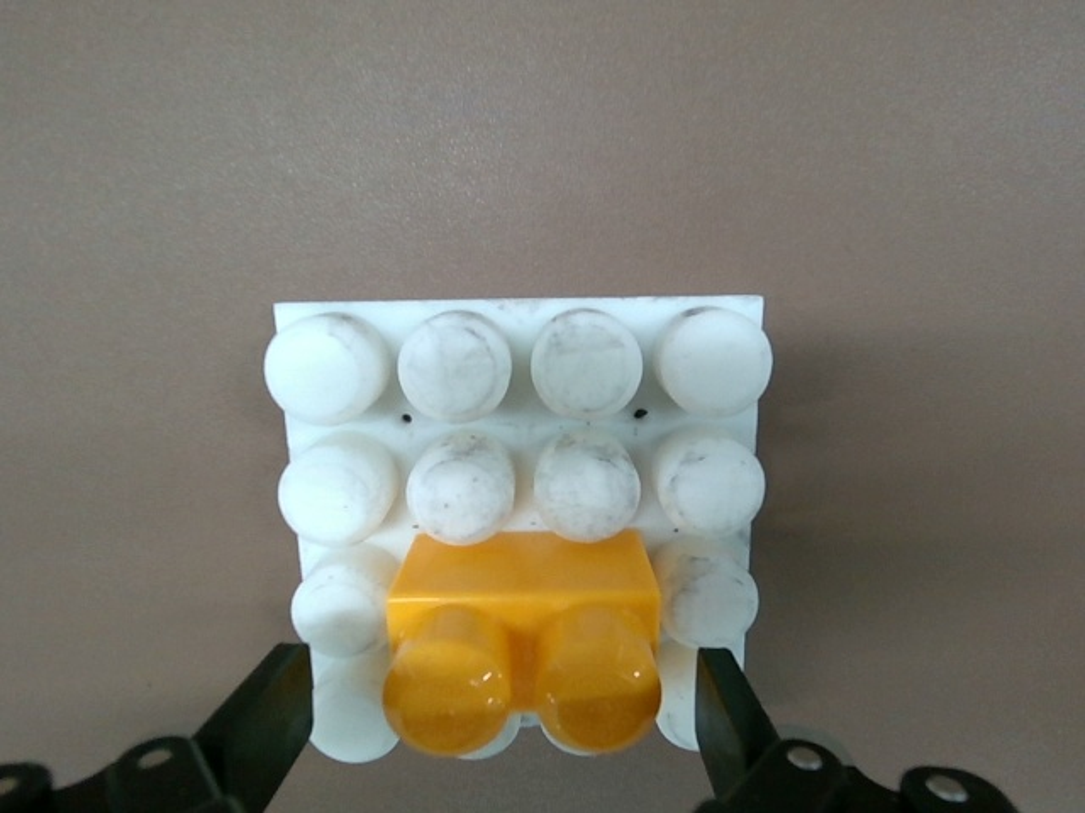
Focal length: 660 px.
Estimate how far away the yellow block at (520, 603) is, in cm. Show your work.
True span ≈ 4.4 cm
Endpoints: (519, 532), (522, 710)
Span in pixels = √((522 − 519)² + (710 − 532)²) = 178 px
Distance from the camera = focal length × true span ÷ span in pixels = 660 × 4.4 ÷ 178 = 16.3 cm
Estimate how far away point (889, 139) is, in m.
0.169
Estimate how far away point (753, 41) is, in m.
0.164
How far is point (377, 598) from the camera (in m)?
0.172
